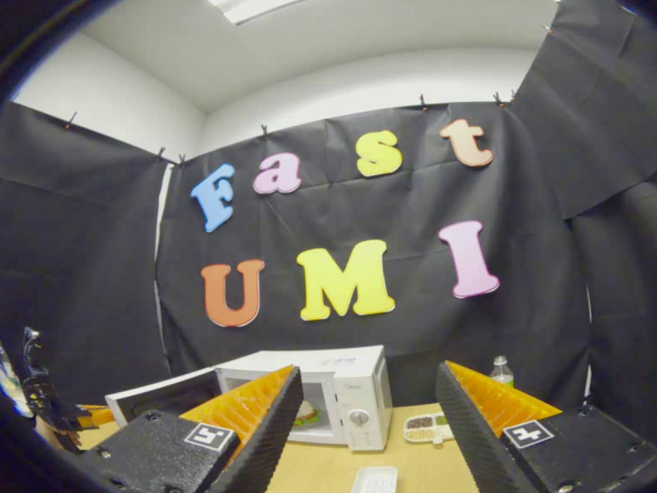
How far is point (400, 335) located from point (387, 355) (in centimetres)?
9.1

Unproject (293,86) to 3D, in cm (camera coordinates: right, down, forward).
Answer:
(-31.3, -142.2, 177.2)

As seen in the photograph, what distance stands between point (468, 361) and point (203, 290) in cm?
107.5

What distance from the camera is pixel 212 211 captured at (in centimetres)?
114.6

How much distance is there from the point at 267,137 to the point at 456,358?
1359mm

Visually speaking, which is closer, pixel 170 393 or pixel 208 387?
pixel 170 393

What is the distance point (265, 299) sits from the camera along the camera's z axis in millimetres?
1024

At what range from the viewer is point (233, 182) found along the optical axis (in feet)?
3.88

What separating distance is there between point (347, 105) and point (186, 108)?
1461 mm

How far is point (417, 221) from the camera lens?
929mm

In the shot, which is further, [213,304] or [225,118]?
[225,118]

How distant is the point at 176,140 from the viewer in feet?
5.79

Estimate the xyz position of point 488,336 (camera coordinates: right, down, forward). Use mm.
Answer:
(522, 335, 735)

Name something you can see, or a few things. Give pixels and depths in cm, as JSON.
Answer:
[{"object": "white microwave", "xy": [357, 394], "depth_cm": 46.2}, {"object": "divided snack tray", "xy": [426, 428], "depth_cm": 49.2}, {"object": "food", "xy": [306, 413], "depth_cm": 61.4}]

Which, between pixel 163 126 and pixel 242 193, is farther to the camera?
pixel 163 126

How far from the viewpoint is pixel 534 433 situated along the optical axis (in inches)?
1.93

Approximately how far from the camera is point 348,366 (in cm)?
53.8

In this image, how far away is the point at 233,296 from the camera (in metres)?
1.04
